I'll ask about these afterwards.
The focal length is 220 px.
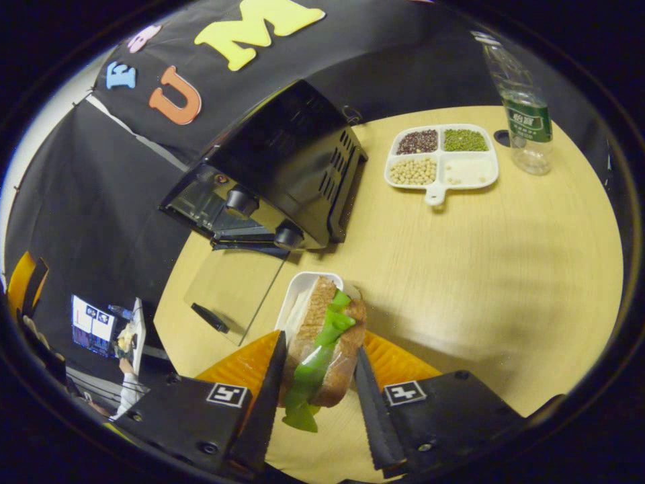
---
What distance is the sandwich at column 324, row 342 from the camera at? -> approx. 0.11 m
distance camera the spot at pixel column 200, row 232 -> approx. 0.43 m
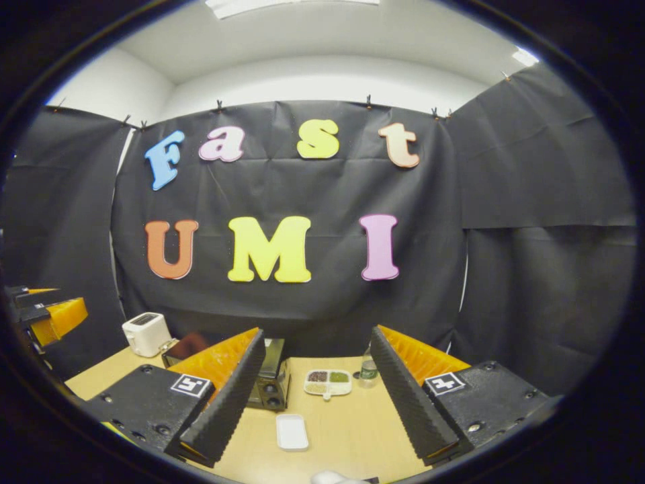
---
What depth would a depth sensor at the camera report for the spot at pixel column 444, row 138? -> approx. 0.86 m
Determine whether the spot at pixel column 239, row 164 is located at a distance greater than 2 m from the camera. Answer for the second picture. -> no
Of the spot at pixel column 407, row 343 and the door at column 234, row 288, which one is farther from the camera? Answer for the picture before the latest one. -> the door at column 234, row 288
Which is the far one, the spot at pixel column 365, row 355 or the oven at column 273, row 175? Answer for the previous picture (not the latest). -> the oven at column 273, row 175
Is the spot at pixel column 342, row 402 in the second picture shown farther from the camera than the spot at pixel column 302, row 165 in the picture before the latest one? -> yes
